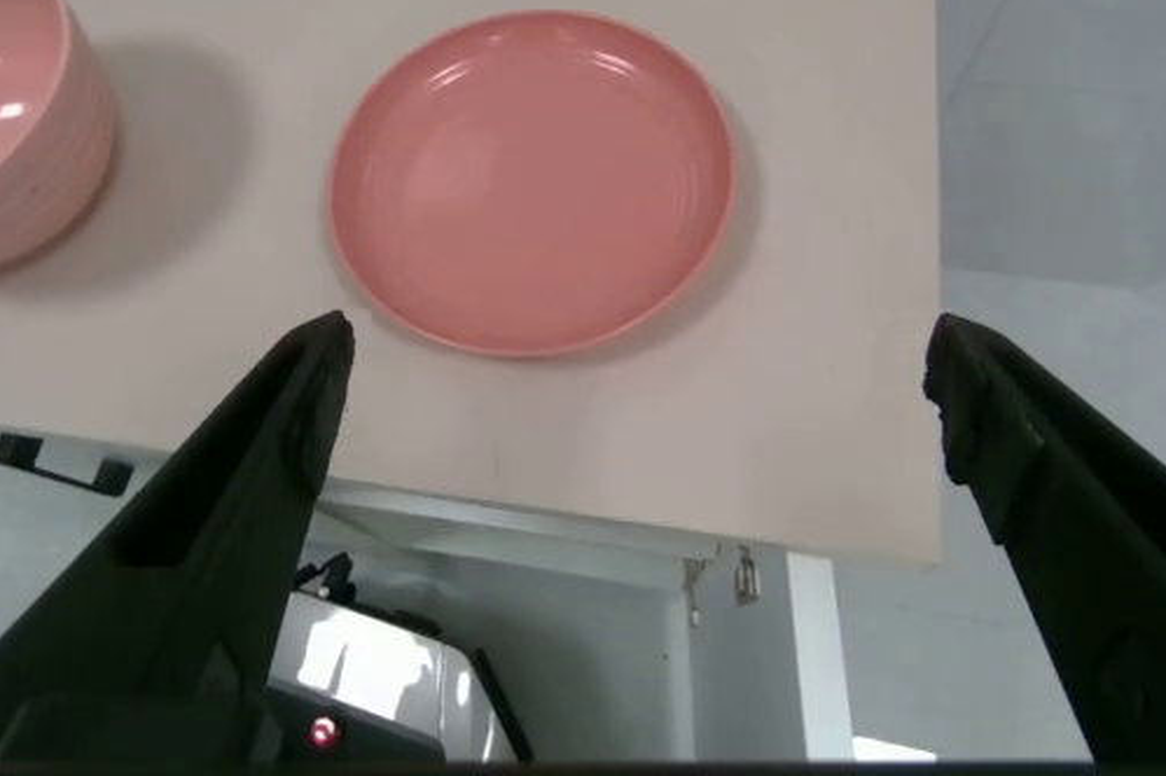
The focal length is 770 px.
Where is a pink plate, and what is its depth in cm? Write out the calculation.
Position in the image: (536, 169)
Opposite edges: (334, 159), (728, 208)
Span in pixels = √((728 - 334)² + (208 - 159)²) = 397 px
Real span ≈ 17.0 cm
Depth = focal length × real span / span in pixels = 770 × 17.0 / 397 = 33.0 cm
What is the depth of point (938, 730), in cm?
92.1
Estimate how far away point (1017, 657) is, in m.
0.930
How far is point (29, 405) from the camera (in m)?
0.321
